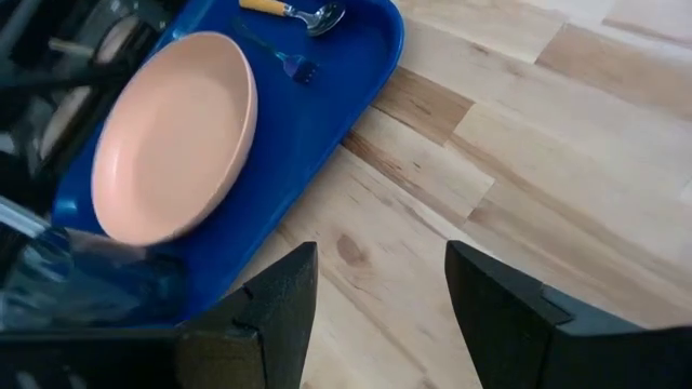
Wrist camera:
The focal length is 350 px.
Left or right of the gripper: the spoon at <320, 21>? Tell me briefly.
With respect to the fingers, the spoon at <320, 21> is located on the left.
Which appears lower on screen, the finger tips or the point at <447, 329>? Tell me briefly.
The point at <447, 329> is lower in the frame.
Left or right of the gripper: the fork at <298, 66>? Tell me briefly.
With respect to the fingers, the fork at <298, 66> is located on the left.
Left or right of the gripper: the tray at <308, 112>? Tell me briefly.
With respect to the fingers, the tray at <308, 112> is located on the left.
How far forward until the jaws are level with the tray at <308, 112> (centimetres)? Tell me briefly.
To be level with the tray at <308, 112>, the gripper must still advance 25.8 centimetres.
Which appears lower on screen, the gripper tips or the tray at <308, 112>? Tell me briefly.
The gripper tips are lower in the image.
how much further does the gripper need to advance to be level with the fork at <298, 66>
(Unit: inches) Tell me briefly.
Looking down the gripper's axis, the fingertips are behind the fork at <298, 66> by 11.3 inches.
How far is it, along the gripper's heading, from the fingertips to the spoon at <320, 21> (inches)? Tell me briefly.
The along-axis distance from the fingertips to the spoon at <320, 21> works out to 12.2 inches.
